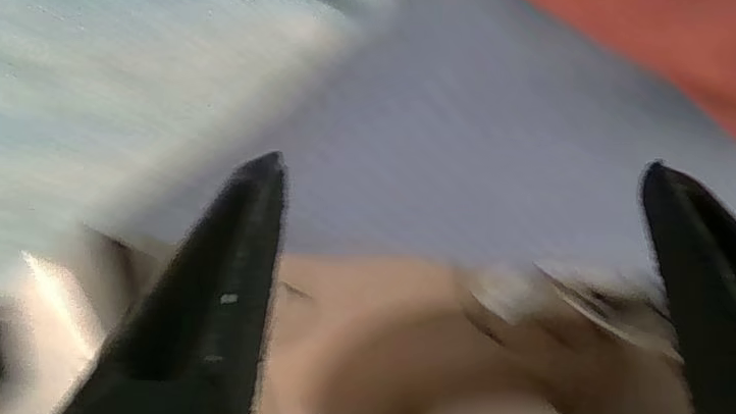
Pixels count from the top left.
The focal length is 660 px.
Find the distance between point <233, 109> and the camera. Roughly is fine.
approximately 209 mm
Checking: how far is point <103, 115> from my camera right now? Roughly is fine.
approximately 200 mm
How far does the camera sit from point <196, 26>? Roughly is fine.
approximately 186 mm
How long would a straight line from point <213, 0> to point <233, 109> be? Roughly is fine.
approximately 38 mm
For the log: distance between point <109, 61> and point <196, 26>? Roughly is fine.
approximately 26 mm
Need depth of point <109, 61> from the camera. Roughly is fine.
approximately 188 mm
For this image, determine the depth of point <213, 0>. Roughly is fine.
approximately 181 mm
